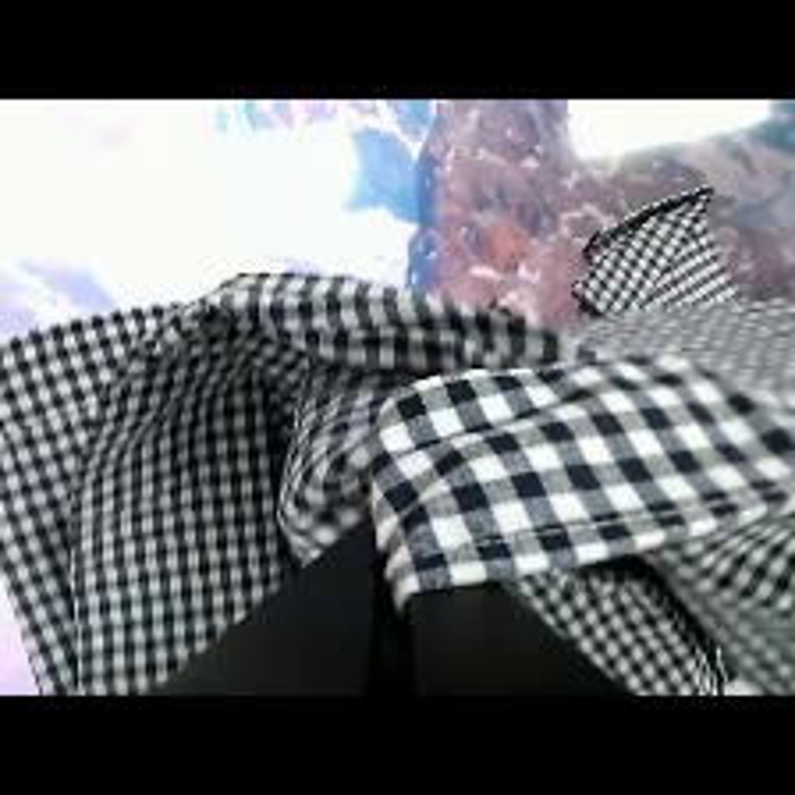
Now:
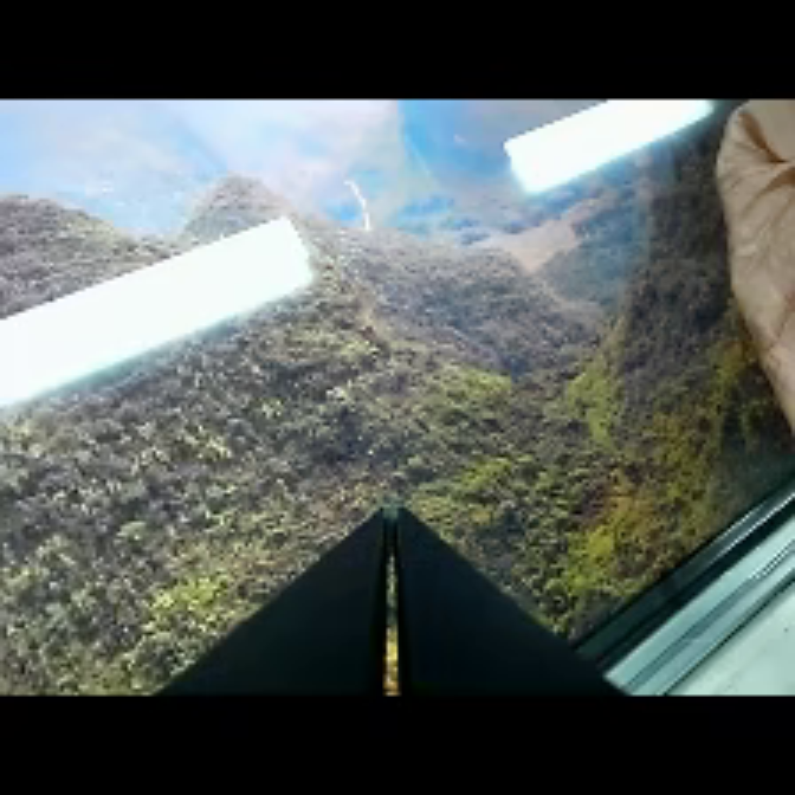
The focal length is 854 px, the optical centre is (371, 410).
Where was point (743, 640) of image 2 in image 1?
out of view
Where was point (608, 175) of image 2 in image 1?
out of view
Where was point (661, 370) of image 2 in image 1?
out of view
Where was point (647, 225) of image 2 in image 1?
out of view
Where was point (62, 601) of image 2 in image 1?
on the gripper
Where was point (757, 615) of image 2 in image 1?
out of view
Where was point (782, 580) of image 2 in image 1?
out of view
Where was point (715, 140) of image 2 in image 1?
out of view
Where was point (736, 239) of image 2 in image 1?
out of view
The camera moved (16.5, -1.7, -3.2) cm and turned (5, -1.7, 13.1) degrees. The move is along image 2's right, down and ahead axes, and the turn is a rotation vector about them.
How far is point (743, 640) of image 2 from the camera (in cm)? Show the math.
Same point in image 1: out of view, so can't triangulate
Depth ~ 64.2 cm
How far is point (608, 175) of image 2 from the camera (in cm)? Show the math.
Same point in image 1: out of view, so can't triangulate
Depth ~ 73.0 cm
